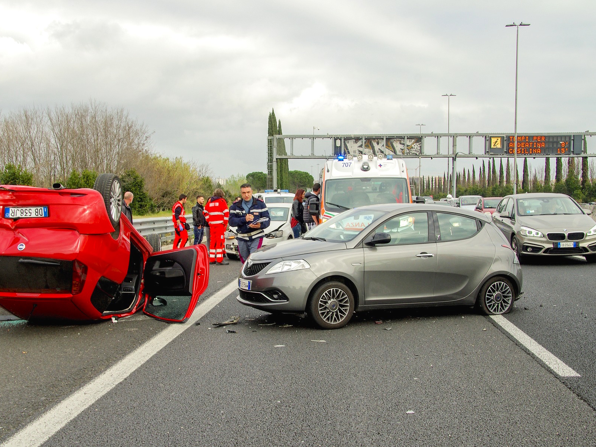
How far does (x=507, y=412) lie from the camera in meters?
4.03

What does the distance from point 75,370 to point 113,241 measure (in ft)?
5.45

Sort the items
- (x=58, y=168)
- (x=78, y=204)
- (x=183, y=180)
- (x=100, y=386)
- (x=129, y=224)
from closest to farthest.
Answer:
(x=100, y=386)
(x=78, y=204)
(x=129, y=224)
(x=58, y=168)
(x=183, y=180)

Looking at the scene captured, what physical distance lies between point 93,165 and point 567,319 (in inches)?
1280

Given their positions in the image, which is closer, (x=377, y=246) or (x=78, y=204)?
(x=78, y=204)

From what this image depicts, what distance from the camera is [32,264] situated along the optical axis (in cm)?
563

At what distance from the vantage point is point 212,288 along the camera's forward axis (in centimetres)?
994

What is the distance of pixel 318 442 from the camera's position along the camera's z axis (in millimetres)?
3464

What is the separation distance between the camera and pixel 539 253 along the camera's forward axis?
12906mm

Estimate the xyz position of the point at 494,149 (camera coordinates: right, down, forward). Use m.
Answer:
(15.73, -5.92, 46.60)

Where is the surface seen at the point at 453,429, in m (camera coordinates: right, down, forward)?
(0.99, 1.31, 3.69)

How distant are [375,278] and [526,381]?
2350 mm

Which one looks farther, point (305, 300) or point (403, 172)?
point (403, 172)

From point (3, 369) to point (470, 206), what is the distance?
25.6 metres

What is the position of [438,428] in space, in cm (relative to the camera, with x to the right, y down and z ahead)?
(90, 131, 370)

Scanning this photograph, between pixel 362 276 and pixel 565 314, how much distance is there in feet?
9.32

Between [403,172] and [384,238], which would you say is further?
[403,172]

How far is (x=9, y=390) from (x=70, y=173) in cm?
3120

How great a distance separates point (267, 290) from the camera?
6.59m

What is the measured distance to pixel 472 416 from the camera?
12.9ft

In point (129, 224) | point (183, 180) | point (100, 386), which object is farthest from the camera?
point (183, 180)

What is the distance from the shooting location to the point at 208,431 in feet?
11.8

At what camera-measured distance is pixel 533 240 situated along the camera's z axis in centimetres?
1298
